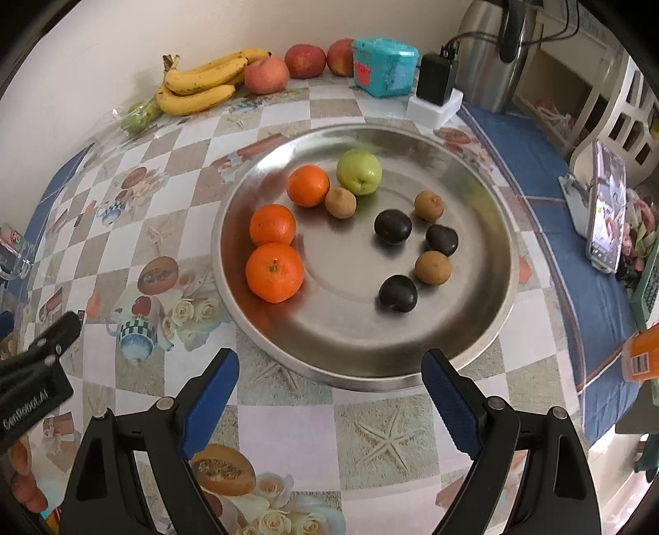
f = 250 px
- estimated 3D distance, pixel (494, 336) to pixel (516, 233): 132 millimetres
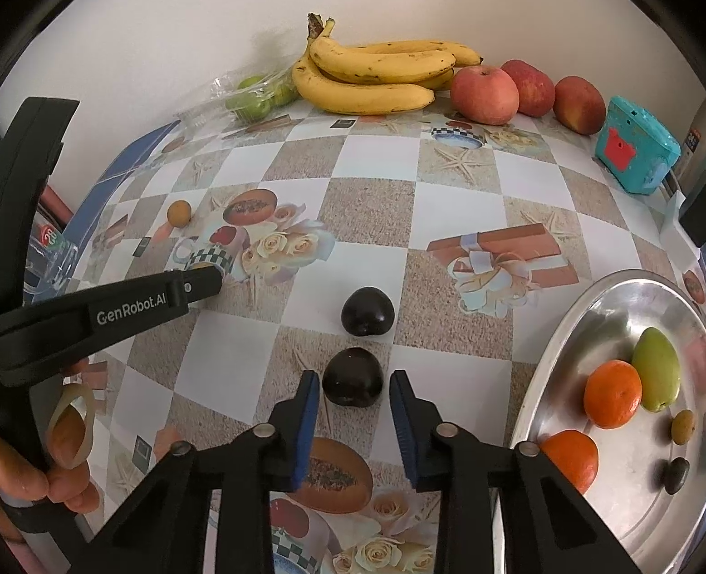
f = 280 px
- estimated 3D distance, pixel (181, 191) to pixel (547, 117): 441 millimetres
